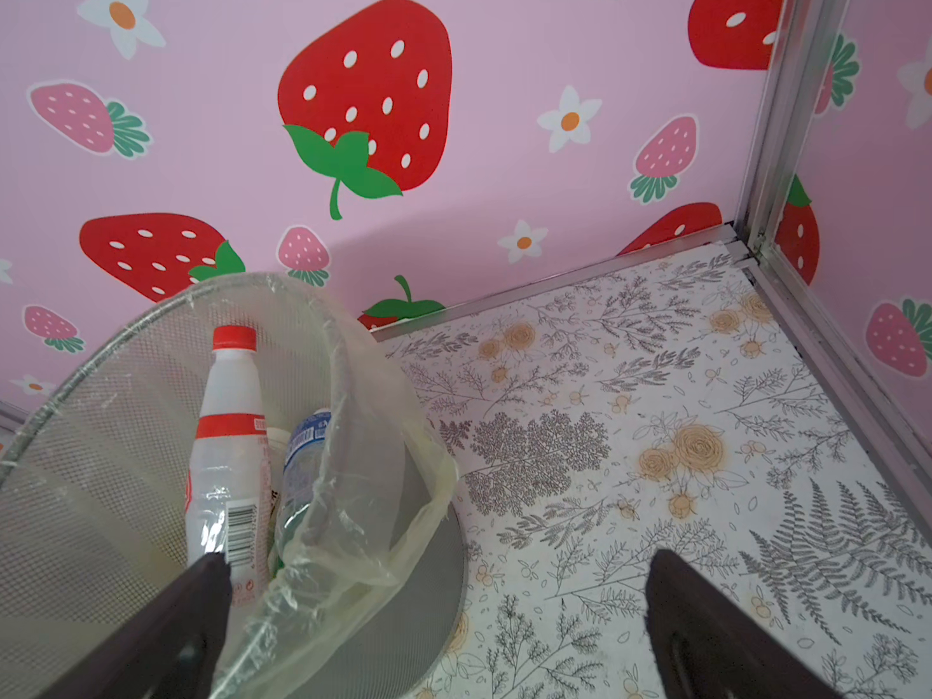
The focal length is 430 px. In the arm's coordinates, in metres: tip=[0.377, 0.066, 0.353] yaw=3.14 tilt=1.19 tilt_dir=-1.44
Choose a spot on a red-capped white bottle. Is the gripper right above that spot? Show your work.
Red-capped white bottle: pixel (227, 437)
Spot straight below the gripper: (581, 688)
Gap right in the image ≈ -0.196 m
Gap up in the image ≈ 0.122 m
Image right, in the arm's axes = (cos(yaw), sin(yaw)) = (cos(3.14), sin(3.14)) = (-1.000, 0.002)
Image up, in the arm's axes = (-sin(yaw), cos(yaw)) = (-0.002, -1.000)
Move = gap right * image right + gap up * image up = -0.196 * (-1.000, 0.002) + 0.122 * (-0.002, -1.000) = (0.196, -0.122) m
Target = tip + move = (0.377, 0.066) + (0.196, -0.122) = (0.573, -0.056) m
Length of the move = sqrt(0.196^2 + (-0.122)^2) = 0.231 m
Lined up (within 0.02 m)? 0.231 >= 0.02, so no
